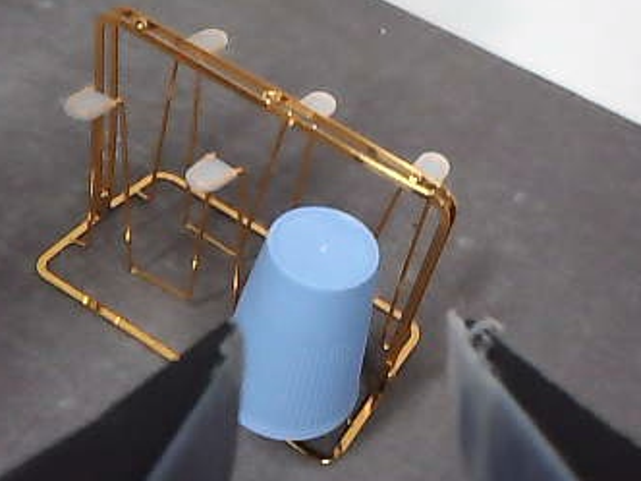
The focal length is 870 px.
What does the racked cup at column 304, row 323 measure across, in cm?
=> 7cm, roughly.
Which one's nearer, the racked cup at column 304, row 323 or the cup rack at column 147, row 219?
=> The closer one is the racked cup.
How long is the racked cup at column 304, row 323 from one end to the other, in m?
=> It measures roughly 0.13m.
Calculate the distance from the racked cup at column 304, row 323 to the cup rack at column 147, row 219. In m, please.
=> Roughly 0.23m in a straight line.
